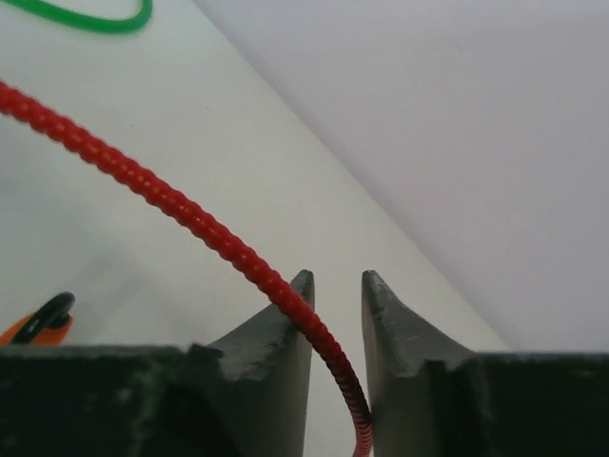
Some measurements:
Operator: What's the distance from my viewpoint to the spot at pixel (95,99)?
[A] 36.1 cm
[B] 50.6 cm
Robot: A
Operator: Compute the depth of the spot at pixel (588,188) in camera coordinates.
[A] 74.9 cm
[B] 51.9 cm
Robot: B
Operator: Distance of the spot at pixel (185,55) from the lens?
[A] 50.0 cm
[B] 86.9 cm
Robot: A
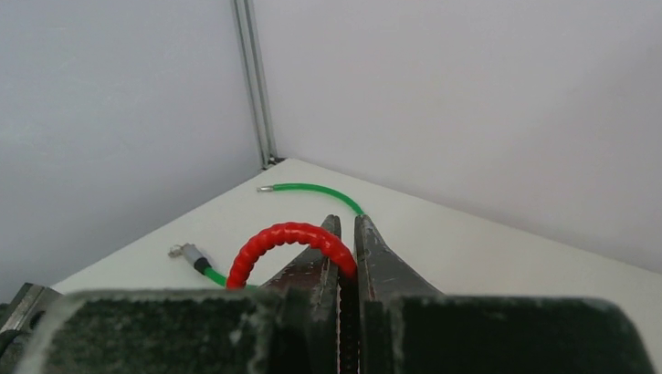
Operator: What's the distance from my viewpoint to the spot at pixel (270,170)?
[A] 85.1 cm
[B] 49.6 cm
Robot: A
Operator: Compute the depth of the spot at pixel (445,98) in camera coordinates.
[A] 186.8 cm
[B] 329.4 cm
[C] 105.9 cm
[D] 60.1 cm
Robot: D
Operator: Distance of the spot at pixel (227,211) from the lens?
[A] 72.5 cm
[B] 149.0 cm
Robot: A
